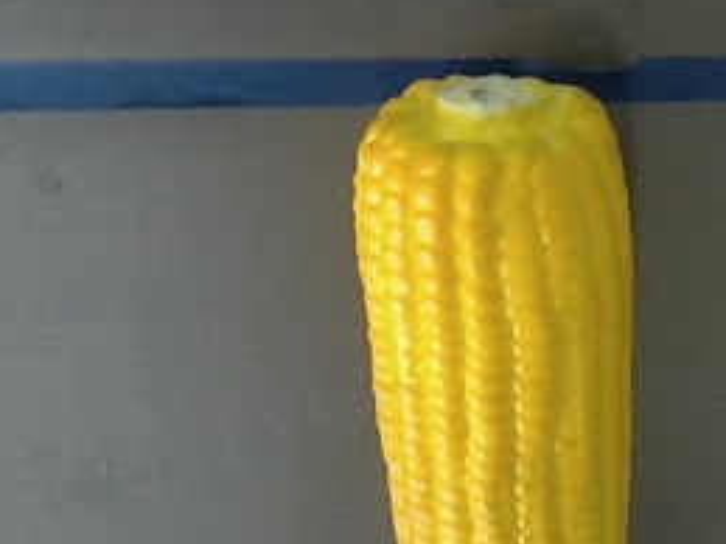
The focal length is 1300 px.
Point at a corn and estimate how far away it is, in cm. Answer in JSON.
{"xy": [494, 234], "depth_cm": 22.1}
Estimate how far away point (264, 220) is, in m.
0.263
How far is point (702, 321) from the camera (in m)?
0.287
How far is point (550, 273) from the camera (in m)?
0.225
